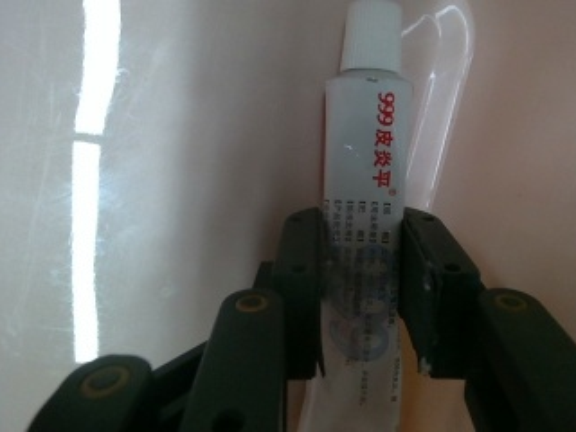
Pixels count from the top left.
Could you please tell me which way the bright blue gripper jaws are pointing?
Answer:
The jaws are black, not bright blue.
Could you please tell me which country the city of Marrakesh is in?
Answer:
Marrakesh is in Morocco.
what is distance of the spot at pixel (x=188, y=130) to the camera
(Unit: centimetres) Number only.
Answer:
10.3
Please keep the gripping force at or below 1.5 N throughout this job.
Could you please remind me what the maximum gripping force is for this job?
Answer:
The maximum gripping force is 1.5 N.
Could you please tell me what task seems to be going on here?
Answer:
A gripper seems to be grasping a tube lying on a smooth, shiny surface.
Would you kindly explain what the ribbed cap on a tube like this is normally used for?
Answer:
It closes the opening so that the contents don't leak or dry out.
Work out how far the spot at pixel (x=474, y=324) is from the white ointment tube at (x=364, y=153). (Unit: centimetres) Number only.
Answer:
4.3
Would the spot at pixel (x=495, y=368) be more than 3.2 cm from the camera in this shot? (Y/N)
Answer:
Y
